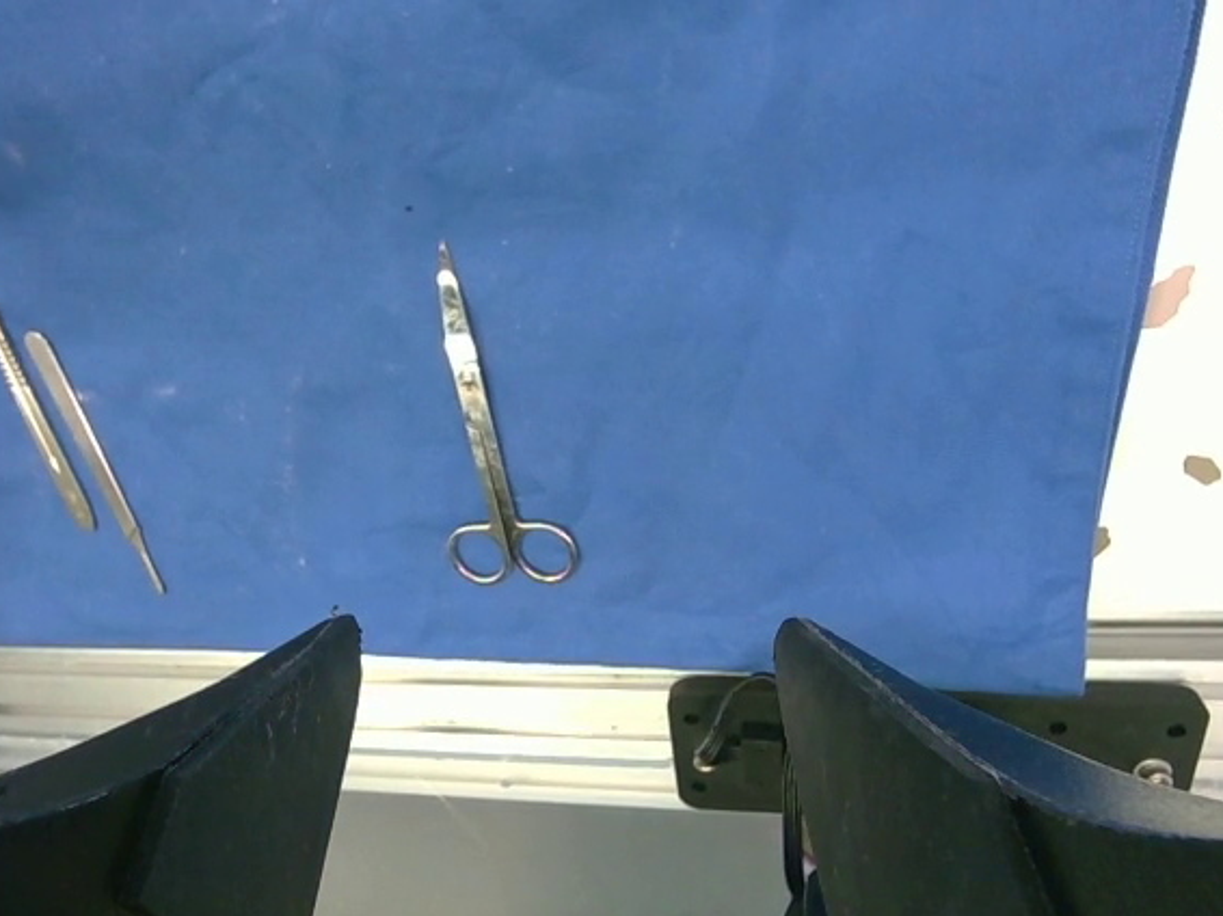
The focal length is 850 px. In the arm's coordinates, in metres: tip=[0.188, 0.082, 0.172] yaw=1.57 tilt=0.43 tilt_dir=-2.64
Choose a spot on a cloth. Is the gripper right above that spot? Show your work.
Cloth: pixel (804, 260)
Where the gripper would land: (673, 362)
Gap right in the picture: about 0.039 m
Gap up in the picture: about 0.036 m
Picture right, in the arm's axes = (cos(yaw), sin(yaw)) = (cos(1.57), sin(1.57)) = (0.001, 1.000)
Picture up, in the arm's axes = (-sin(yaw), cos(yaw)) = (-1.000, 0.001)
Move = gap right * picture right + gap up * picture up = 0.039 * (0.001, 1.000) + 0.036 * (-1.000, 0.001) = (-0.036, 0.039) m
Target = tip + move = (0.188, 0.082) + (-0.036, 0.039) = (0.152, 0.121) m
Distance to move = sqrt((-0.036)^2 + 0.039^2) = 0.053 m
Lined up (within 0.02 m)? 0.053 >= 0.02, so no
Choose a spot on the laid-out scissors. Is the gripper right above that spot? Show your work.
Laid-out scissors: pixel (502, 528)
Where the gripper would land: (673, 362)
Gap right in the picture: about -0.064 m
Gap up in the picture: about -0.071 m
Picture right, in the arm's axes = (cos(yaw), sin(yaw)) = (cos(1.57), sin(1.57)) = (0.001, 1.000)
Picture up, in the arm's axes = (-sin(yaw), cos(yaw)) = (-1.000, 0.001)
Move = gap right * picture right + gap up * picture up = -0.064 * (0.001, 1.000) + (-0.071) * (-1.000, 0.001) = (0.071, -0.064) m
Target = tip + move = (0.188, 0.082) + (0.071, -0.064) = (0.259, 0.018) m
Distance to move = sqrt(0.071^2 + (-0.064)^2) = 0.096 m
Lined up (within 0.02 m)? 0.096 >= 0.02, so no
